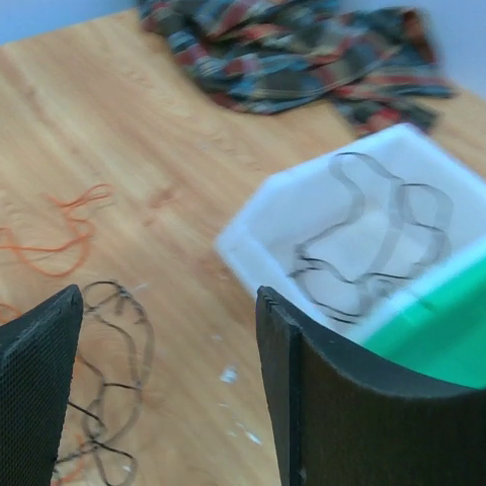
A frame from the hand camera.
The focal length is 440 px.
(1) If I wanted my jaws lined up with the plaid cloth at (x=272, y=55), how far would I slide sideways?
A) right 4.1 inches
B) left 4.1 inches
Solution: A
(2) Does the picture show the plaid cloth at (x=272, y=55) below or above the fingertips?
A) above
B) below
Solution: A
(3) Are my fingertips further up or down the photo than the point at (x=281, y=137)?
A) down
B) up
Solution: A
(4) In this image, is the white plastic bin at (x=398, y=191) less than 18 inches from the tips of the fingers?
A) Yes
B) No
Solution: A
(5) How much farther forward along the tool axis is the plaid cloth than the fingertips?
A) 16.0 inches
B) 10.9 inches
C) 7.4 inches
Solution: A
